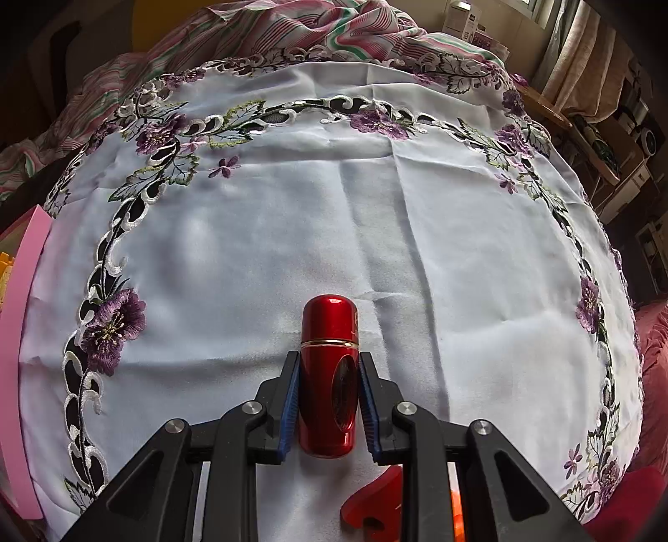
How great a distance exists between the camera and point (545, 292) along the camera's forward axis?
15.3 cm

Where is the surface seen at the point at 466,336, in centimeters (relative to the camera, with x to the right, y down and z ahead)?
(8.1, 2.7, 13.3)

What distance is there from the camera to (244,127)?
7.73 inches

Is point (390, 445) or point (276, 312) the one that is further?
point (276, 312)

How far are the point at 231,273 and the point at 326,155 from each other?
119 mm

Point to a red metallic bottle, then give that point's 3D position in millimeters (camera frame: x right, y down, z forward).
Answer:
(330, 375), at (1, 35, 102)

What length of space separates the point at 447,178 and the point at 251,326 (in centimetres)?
19.1

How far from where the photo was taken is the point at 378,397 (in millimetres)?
85

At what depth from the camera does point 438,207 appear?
0.171 m

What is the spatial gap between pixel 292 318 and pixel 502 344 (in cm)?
13.1

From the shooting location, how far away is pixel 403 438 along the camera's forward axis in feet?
0.219

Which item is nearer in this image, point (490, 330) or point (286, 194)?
point (490, 330)

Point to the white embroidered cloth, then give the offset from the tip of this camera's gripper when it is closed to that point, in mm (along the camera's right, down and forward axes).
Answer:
[292, 234], offset (-23, -72, 24)

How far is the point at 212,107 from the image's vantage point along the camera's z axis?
0.211 metres

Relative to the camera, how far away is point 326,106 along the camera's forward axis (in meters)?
0.210

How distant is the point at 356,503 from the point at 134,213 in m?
0.238

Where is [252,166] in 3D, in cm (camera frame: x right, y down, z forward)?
(-5.8, -9.7, 17.5)

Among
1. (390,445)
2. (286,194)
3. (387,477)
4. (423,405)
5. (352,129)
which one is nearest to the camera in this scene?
(390,445)

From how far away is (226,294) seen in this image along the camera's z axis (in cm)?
13.5
